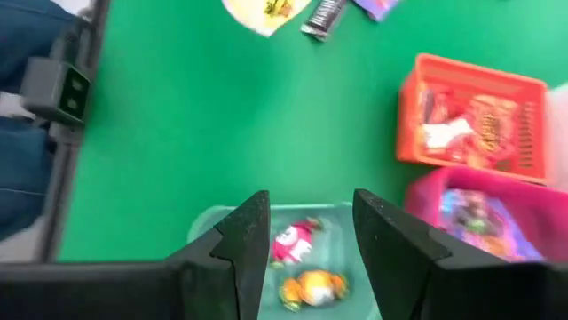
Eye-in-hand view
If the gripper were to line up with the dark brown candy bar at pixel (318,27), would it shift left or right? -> Right.
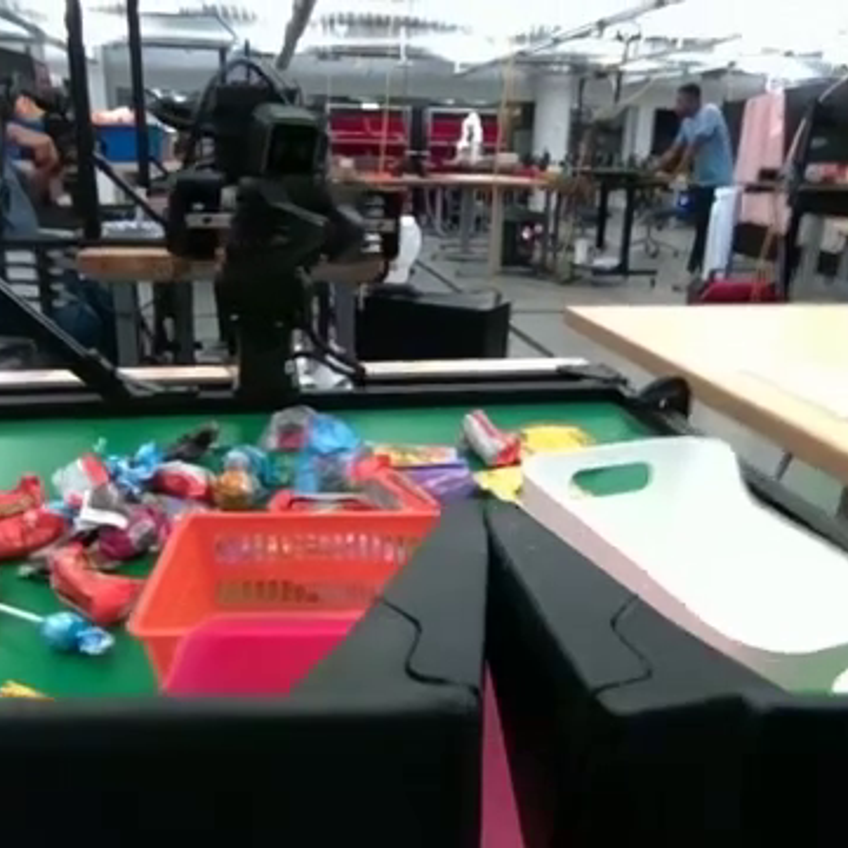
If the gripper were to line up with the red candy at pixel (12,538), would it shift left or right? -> Left.
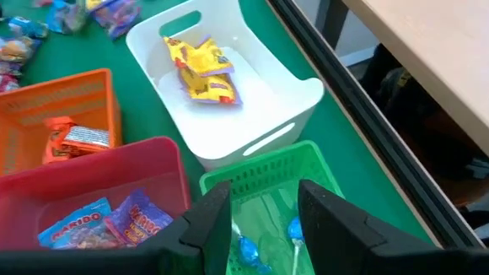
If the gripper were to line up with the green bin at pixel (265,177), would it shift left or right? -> Right.
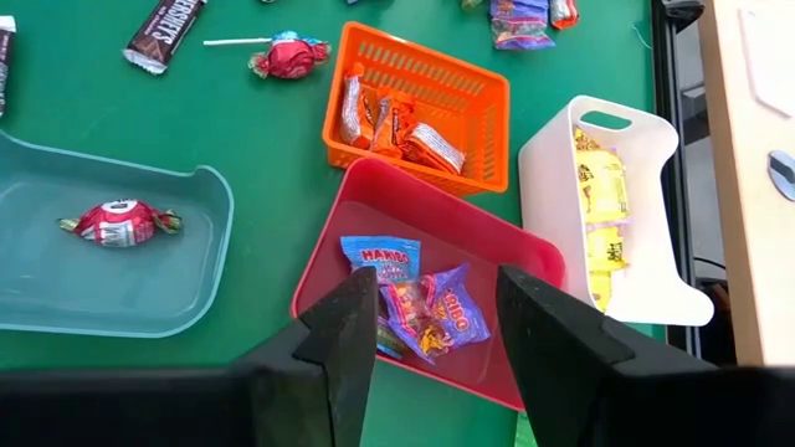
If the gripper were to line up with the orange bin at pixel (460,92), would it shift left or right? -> Right.
